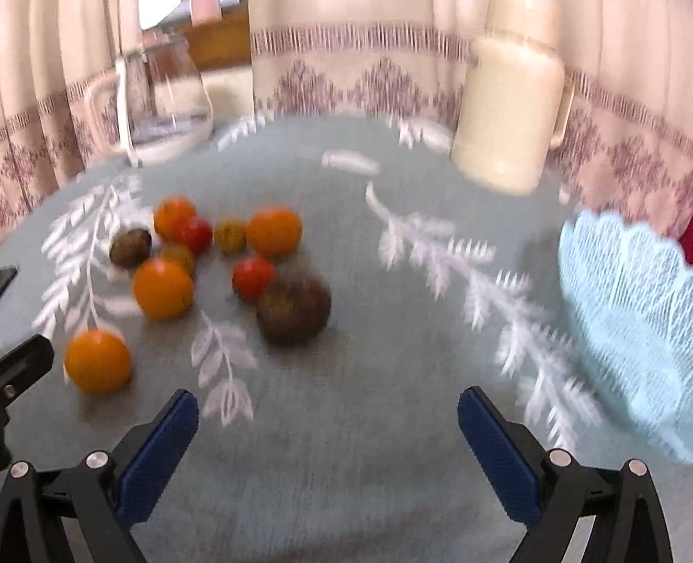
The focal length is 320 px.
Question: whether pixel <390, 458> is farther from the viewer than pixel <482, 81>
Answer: nope

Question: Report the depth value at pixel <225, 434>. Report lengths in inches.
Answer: 5.3 inches

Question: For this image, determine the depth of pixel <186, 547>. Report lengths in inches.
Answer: 3.5 inches

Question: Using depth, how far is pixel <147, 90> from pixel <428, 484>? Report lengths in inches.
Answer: 21.4 inches

